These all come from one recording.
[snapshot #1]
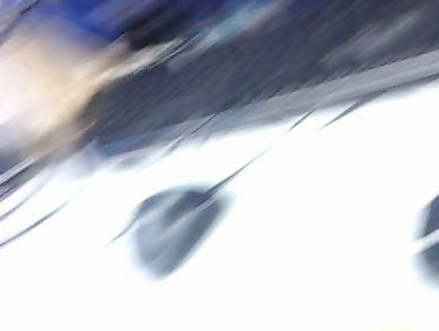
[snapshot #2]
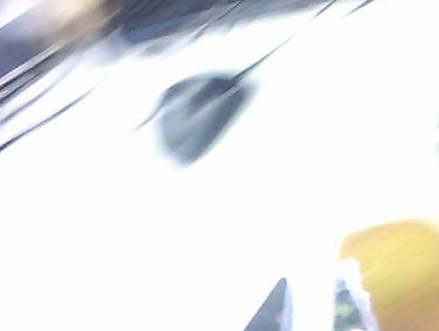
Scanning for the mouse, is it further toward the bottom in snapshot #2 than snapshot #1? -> No
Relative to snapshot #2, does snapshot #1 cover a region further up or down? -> Up
